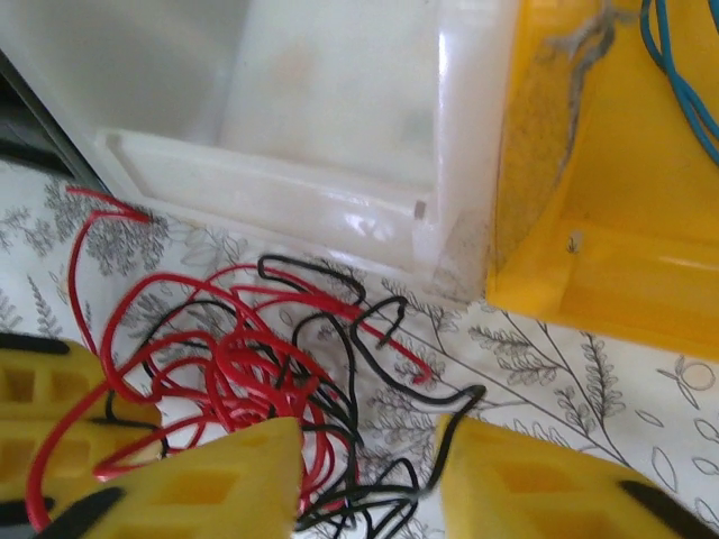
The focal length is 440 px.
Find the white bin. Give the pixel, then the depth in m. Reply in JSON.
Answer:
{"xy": [337, 135], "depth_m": 0.144}

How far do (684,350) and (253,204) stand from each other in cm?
10.1

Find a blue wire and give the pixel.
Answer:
(674, 79)

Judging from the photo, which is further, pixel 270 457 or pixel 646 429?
pixel 646 429

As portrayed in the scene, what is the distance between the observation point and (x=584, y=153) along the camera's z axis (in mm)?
115

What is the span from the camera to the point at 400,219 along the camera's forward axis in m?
0.09

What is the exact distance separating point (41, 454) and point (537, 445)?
117 mm

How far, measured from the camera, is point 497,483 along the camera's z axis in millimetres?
65

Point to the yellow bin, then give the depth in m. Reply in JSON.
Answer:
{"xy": [595, 168], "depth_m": 0.114}

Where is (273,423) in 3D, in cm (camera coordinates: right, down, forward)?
(-1.7, 3.0, 8.5)

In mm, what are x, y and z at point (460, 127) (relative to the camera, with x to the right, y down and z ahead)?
(15, -22, 66)

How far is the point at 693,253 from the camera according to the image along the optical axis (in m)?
0.07

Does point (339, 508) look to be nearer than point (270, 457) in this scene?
No

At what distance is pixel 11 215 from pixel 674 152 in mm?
275

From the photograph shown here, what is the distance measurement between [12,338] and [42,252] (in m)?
0.10

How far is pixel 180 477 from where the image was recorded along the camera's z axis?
68 millimetres

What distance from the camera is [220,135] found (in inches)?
6.35

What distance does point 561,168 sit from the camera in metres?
0.06

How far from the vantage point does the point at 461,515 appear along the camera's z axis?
2.60 inches

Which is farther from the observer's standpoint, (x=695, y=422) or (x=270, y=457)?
(x=695, y=422)
